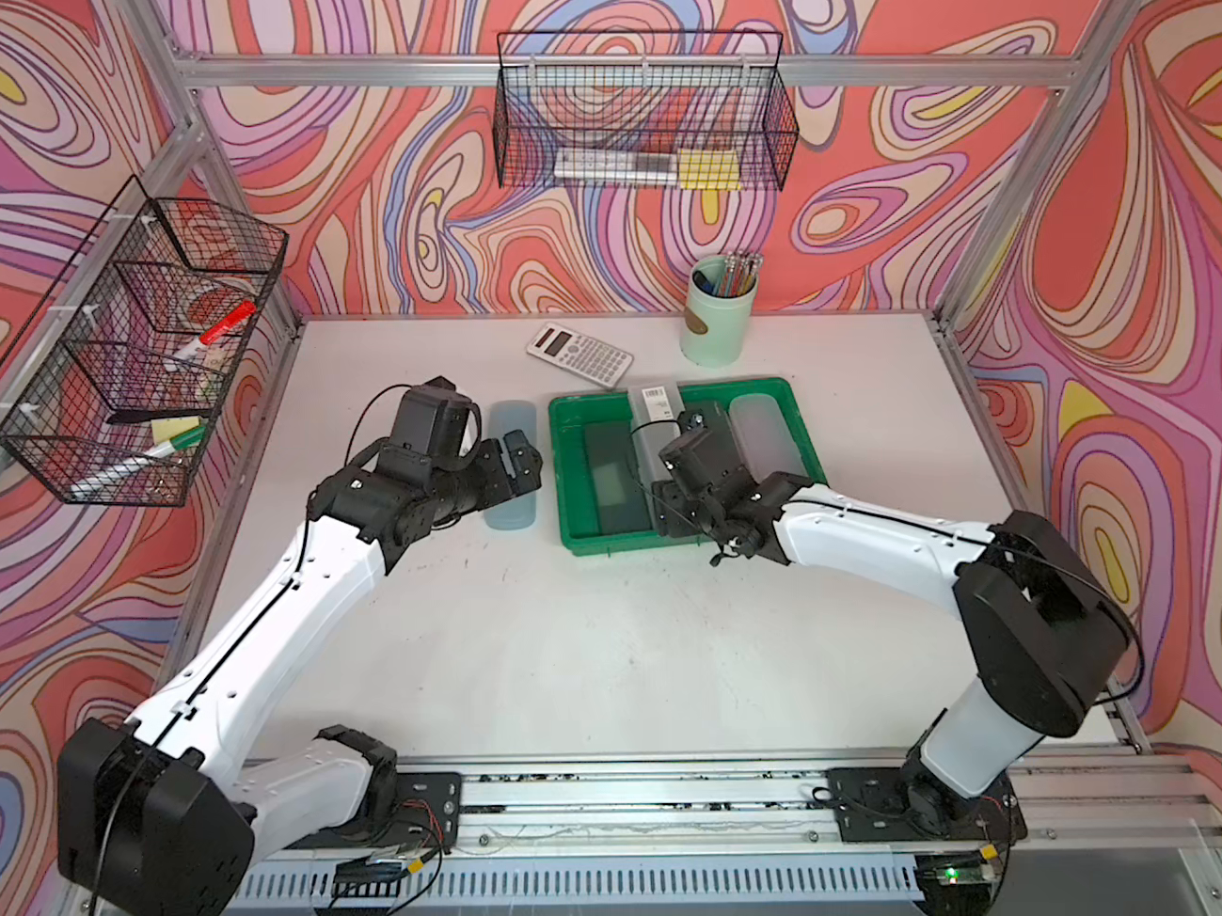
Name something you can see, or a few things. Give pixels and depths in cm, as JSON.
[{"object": "white calculator", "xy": [599, 362], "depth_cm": 115.0}, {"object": "aluminium base rail", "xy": [544, 834], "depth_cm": 74.0}, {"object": "pale green pen cup", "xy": [715, 330], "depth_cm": 109.3}, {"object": "pens in cup", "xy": [739, 270], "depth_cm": 106.3}, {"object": "clear box in basket", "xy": [645, 165], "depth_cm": 83.6}]
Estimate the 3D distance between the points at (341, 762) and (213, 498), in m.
0.556
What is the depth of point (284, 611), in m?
0.469
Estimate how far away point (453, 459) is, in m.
0.632
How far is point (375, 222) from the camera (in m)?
1.124
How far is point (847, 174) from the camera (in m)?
1.064
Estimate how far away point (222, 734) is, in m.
0.412
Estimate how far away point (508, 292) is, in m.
1.232
